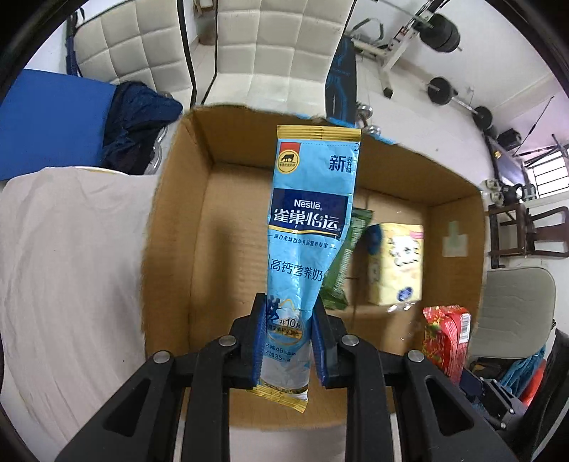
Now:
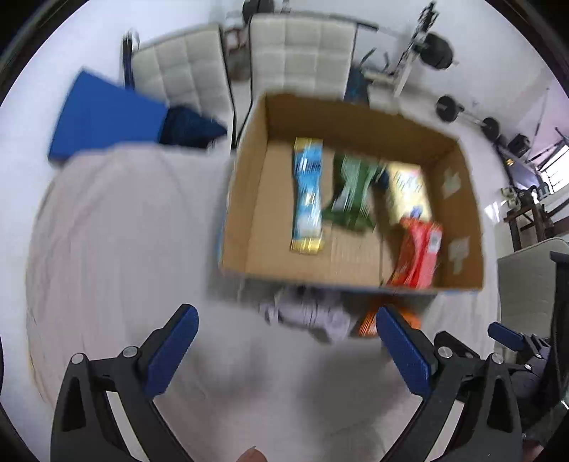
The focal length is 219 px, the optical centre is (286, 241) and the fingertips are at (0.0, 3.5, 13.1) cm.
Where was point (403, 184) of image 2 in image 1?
[399, 252]
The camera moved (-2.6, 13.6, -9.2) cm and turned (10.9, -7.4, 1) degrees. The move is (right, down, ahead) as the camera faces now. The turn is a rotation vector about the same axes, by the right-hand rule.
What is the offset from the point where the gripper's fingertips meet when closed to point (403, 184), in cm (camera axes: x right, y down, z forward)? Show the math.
Same point in image 1: (399, 252)
Lens distortion: too large to triangulate
Depth ≈ 28.2 cm
Right of the camera ≈ 17.3 cm
Down from the camera ≈ -8.4 cm
Offset = (right, down, depth) - fingertips = (17.3, -8.4, 28.2) - (0.0, 3.5, 13.1) = (17.3, -11.9, 15.1) cm
If I closed now, would that point be between the fingertips? no
